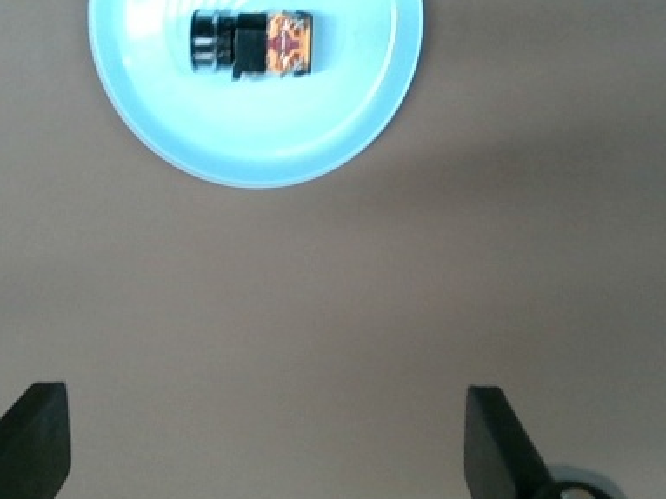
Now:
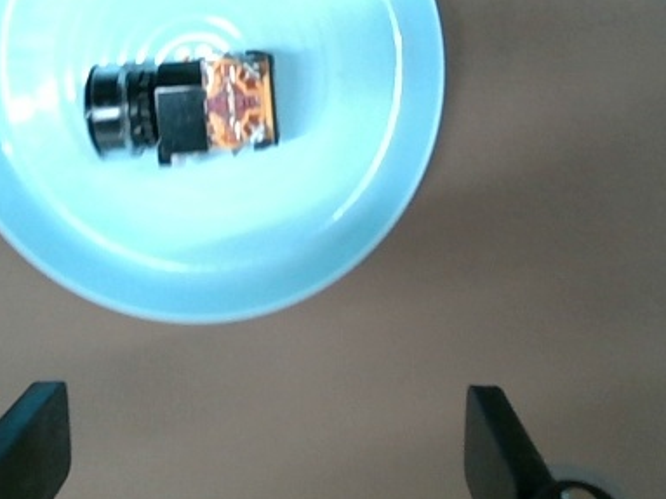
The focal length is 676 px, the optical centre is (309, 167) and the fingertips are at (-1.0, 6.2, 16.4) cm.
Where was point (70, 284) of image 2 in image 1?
[160, 151]
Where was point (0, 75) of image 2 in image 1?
[127, 8]
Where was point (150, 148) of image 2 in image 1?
[227, 67]
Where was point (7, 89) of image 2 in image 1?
[130, 17]
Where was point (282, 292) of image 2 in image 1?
[301, 172]
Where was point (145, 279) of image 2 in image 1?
[211, 154]
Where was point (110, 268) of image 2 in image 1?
[188, 145]
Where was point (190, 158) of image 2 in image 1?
[253, 76]
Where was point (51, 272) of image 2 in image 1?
[148, 142]
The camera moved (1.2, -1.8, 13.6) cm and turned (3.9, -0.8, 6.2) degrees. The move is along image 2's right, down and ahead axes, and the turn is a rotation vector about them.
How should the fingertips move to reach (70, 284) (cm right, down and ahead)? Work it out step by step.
In image 1: (160, 151)
Lens distortion: small
With the camera's turn undone = (160, 151) rotated by (-3.9, 0.8, -6.2) degrees = (171, 213)
Disparity in x = 171 - 70 = 101 px
Pixels from centre = 171 - 309 = -138 px
Depth = (focal length * move right - pixels from centre * move ahead) / disparity = (676 * 1.2 - (-138) * 13.6) / 101 = (811.2 - (-1876.8)) / 101 = 2688 / 101 = 26.6 cm
Right of the camera = (x - centre x) * depth / focal length = (70 - 309) * 26.6 / 676 = -9.4 cm
Down from the camera = (y - centre y) * depth / focal length = (284 - 167) * 26.6 / 676 = 4.6 cm
From the fingertips = (right, down, depth) - fingertips = (-9.4, 4.6, 26.6) - (-1.0, 6.2, 16.4) = (-8.4, -1.6, 10.2) cm
Between the fingers? no
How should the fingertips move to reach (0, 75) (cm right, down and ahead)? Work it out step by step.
In image 1: (127, 8)
Lens distortion: small
With the camera's turn undone = (127, 8) rotated by (-3.9, 0.8, -6.2) degrees = (126, 76)
Disparity in x = 126 - 0 = 126 px
Pixels from centre = 126 - 309 = -183 px
Depth = (focal length * move right - pixels from centre * move ahead) / disparity = (676 * 1.2 - (-183) * 13.6) / 126 = (811.2 - (-2488.8)) / 126 = 3300 / 126 = 26.2 cm
Right of the camera = (x - centre x) * depth / focal length = (0 - 309) * 26.2 / 676 = -12.0 cm
Down from the camera = (y - centre y) * depth / focal length = (75 - 167) * 26.2 / 676 = -3.6 cm
From the fingertips = (right, down, depth) - fingertips = (-12.0, -3.6, 26.2) - (-1.0, 6.2, 16.4) = (-11.0, -9.8, 9.8) cm
Between the fingers? no
